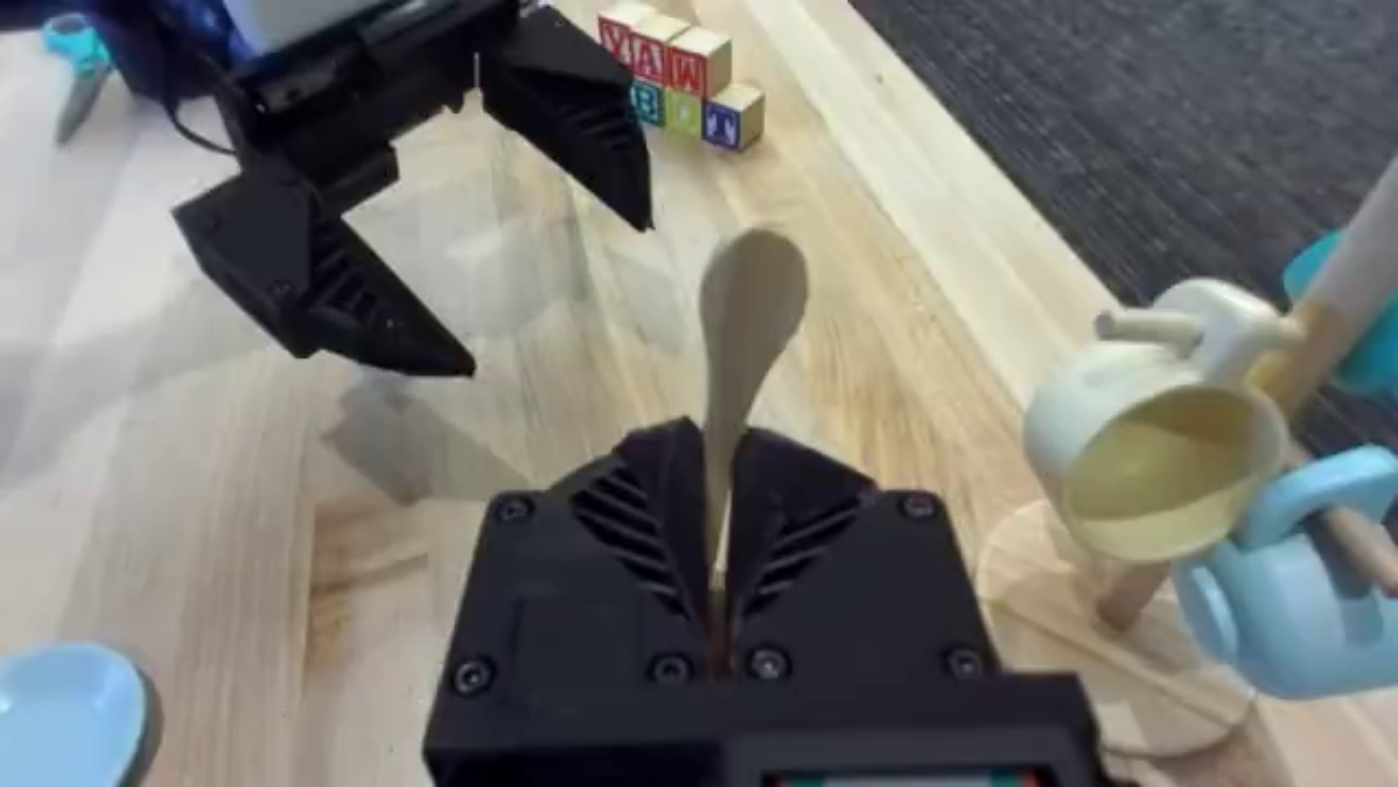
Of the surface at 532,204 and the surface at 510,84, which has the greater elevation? surface at 510,84
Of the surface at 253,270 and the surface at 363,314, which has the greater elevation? surface at 253,270
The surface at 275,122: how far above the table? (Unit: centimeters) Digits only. 13.5
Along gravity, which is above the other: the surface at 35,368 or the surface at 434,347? surface at 434,347
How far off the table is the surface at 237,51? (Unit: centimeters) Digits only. 15.6
